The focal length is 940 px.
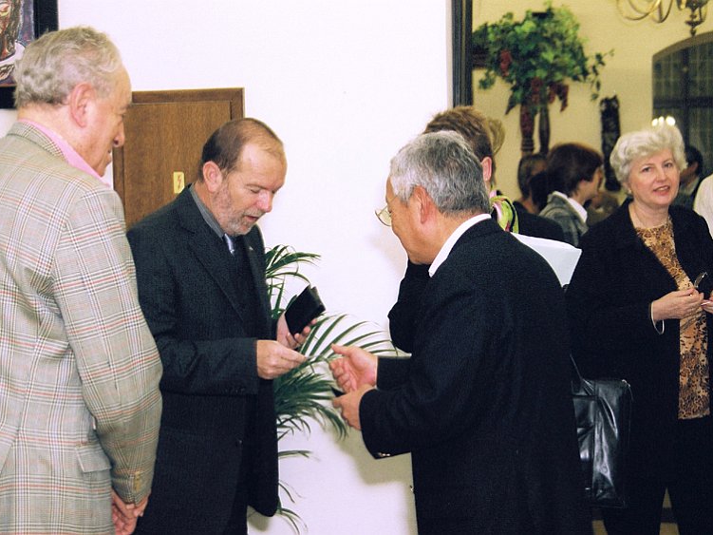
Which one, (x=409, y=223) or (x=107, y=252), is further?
(x=409, y=223)

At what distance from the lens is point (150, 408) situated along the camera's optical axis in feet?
6.52

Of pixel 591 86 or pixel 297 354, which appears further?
pixel 591 86

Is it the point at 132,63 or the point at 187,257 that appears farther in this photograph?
the point at 132,63

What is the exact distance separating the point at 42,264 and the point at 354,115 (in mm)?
2123

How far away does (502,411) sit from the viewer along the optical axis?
204 cm

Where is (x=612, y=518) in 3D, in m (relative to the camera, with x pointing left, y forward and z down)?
(-0.92, 3.40, 0.90)

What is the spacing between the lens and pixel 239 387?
8.31 feet

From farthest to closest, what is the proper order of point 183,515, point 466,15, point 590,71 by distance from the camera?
point 590,71 > point 466,15 > point 183,515

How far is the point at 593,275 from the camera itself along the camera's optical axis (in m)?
3.41

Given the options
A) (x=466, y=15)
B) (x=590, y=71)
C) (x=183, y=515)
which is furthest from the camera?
(x=590, y=71)

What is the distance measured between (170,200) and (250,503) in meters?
1.49

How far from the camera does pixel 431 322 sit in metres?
2.03

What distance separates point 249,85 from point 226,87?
9 cm

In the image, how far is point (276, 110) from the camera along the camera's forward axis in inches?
149

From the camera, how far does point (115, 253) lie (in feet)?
6.13

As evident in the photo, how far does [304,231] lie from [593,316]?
1.19 meters

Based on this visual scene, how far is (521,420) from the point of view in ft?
6.70

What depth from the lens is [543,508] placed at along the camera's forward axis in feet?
6.80

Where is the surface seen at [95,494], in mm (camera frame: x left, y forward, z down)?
(542, 1952, 471)

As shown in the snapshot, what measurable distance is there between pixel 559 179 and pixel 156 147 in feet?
6.37

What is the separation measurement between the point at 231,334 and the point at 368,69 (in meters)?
1.49

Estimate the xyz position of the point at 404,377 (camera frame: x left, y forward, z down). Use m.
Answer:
(-0.12, 2.39, 0.28)
